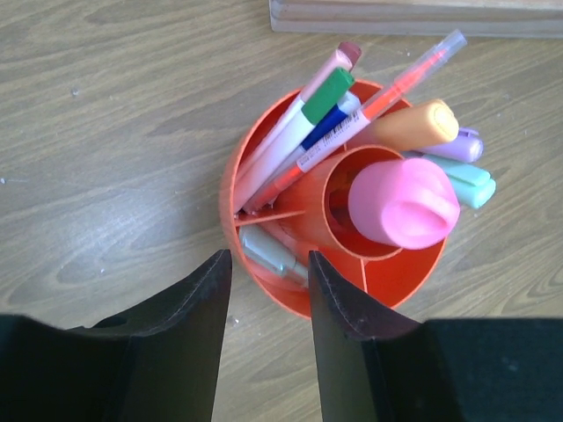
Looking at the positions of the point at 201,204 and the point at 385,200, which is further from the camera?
the point at 201,204

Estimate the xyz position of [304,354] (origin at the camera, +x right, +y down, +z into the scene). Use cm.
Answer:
(1.9, 12.4, 30.5)

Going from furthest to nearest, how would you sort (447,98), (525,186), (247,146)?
(525,186)
(447,98)
(247,146)

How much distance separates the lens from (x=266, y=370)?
29.8cm

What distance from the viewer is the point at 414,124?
17.2cm

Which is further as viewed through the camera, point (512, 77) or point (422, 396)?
point (512, 77)

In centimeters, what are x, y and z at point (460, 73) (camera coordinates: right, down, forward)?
(17.2, -13.8, 33.2)

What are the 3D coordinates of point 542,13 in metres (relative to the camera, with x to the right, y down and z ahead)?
(0.225, -0.175, 0.297)

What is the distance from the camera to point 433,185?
0.487 ft

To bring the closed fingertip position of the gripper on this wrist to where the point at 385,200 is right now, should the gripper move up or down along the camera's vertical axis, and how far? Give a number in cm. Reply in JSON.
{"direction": "up", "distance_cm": 2.5}

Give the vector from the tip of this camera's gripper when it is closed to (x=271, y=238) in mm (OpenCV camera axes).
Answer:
(-2, -2, 96)

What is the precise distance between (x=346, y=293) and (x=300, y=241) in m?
0.154

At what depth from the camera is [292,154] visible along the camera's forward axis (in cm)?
21.0

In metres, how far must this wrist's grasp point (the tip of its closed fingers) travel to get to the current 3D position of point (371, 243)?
0.074

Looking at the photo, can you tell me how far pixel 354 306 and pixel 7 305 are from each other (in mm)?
279

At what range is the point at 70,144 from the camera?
0.256 metres

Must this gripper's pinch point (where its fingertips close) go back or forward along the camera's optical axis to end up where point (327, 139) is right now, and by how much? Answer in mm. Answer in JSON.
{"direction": "forward", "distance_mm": 43}

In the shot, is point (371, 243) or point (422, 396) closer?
point (422, 396)

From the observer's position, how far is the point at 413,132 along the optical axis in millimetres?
175

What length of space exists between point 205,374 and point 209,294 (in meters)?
0.022

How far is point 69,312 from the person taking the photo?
0.260m

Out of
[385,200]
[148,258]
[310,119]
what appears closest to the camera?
[385,200]

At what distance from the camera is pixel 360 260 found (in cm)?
21.1

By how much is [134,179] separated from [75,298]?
0.101 m

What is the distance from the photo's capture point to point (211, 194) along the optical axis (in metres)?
0.281

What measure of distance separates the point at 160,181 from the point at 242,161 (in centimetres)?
8.7

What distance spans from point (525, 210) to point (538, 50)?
166 millimetres
